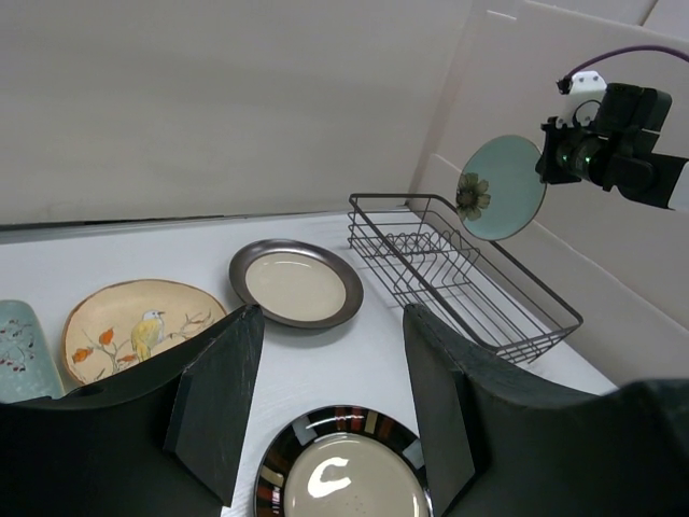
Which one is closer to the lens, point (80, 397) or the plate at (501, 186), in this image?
Looking at point (80, 397) and the plate at (501, 186), what sits nearer the lens is point (80, 397).

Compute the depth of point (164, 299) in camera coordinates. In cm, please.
Point (164, 299) lies at roughly 59.0 centimetres from the camera.

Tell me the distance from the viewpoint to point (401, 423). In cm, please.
The z-distance from the camera to point (401, 423) is 51.9 centimetres.

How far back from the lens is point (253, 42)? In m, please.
The distance between the lens and point (253, 42) is 0.677 metres.

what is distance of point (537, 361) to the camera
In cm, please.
Point (537, 361) lies at roughly 75.3 centimetres from the camera.

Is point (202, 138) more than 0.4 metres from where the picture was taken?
yes

